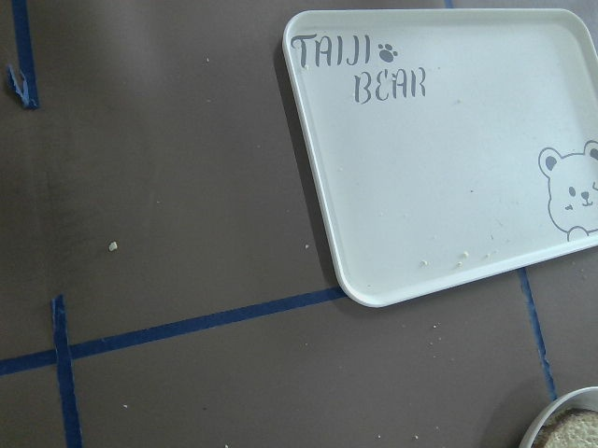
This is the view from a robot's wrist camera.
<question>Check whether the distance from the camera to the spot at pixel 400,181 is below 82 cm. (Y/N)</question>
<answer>Y.</answer>
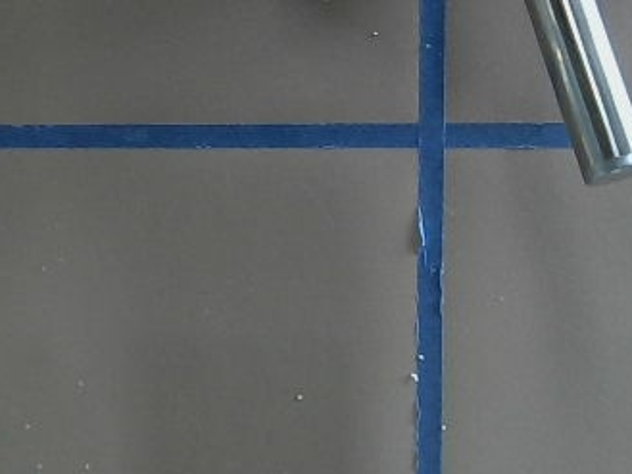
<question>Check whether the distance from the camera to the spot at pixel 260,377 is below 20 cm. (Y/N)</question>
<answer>N.</answer>
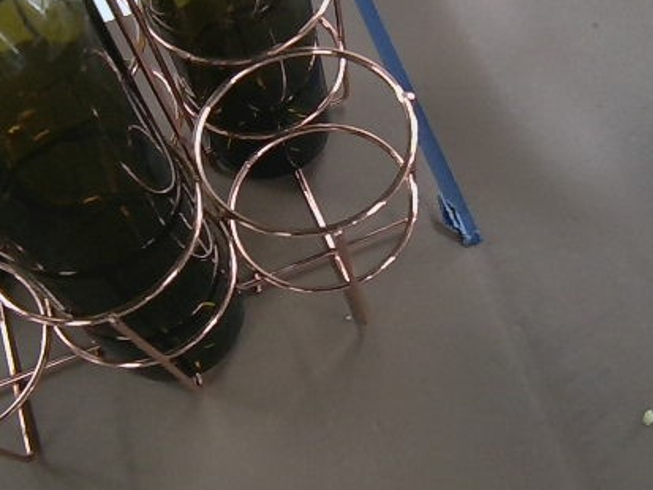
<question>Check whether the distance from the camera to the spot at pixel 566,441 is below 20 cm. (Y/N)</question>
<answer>N.</answer>
